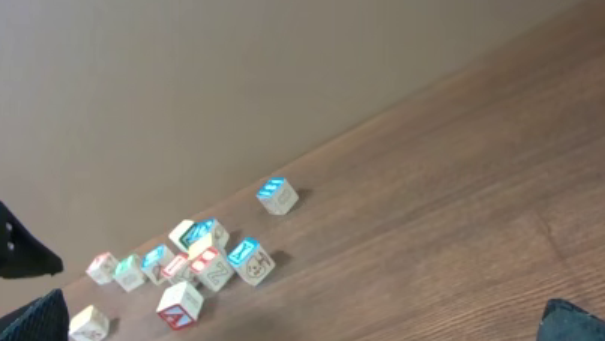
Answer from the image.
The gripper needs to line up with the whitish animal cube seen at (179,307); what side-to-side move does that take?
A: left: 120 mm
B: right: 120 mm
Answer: A
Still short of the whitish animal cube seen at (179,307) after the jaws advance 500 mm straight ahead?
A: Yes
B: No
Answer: B
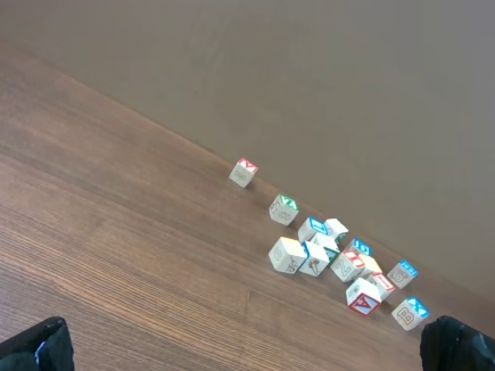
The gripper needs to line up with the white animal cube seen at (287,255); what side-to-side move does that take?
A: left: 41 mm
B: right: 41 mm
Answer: B
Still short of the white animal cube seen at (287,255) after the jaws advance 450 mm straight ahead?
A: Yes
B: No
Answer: B
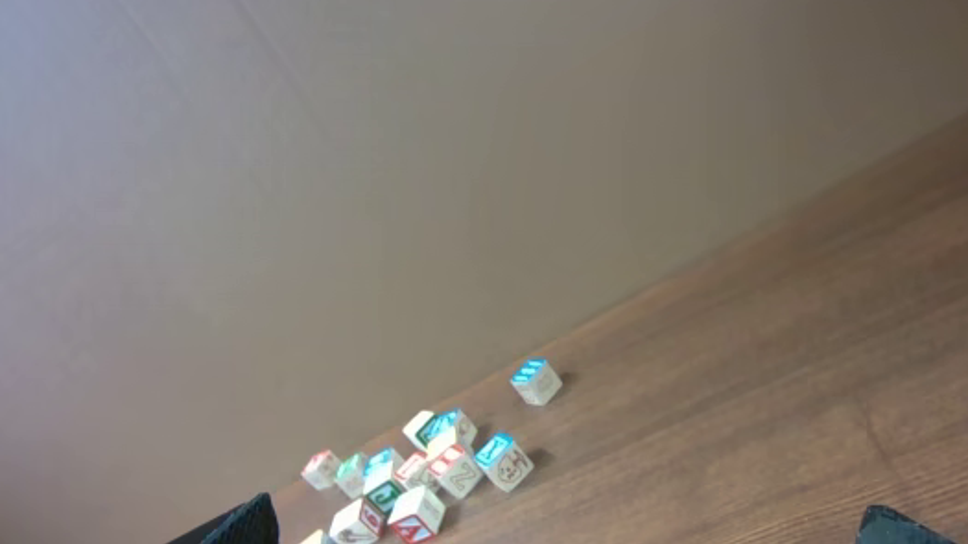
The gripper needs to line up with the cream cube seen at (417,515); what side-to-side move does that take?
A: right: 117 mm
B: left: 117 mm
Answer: B
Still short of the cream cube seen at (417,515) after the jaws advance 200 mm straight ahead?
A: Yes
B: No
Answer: A
